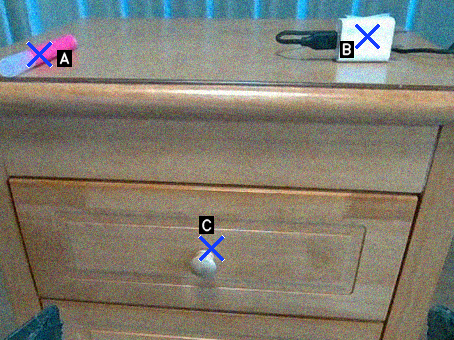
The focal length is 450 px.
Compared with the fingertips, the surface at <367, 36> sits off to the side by 14 cm to the right.
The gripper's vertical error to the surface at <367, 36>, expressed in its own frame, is 1 cm up.
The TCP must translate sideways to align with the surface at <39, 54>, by 15 cm to the left.
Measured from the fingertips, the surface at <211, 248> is 33 cm away.
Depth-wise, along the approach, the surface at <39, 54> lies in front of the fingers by 34 cm.
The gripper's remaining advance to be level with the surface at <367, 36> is 34 cm.
